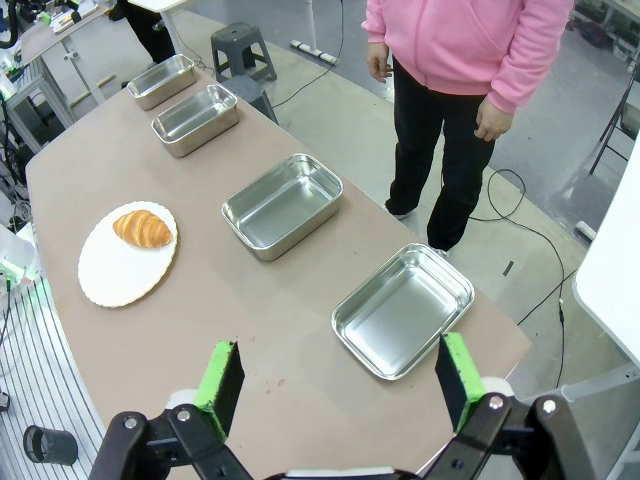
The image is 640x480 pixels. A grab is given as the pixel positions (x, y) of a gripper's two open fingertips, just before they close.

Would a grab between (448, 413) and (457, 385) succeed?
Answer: No

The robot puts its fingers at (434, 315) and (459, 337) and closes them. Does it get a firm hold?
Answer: Yes

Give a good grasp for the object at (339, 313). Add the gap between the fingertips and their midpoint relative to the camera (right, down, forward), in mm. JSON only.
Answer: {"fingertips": [[358, 277], [388, 300]], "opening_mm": 56, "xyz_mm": [76, 60, 517]}

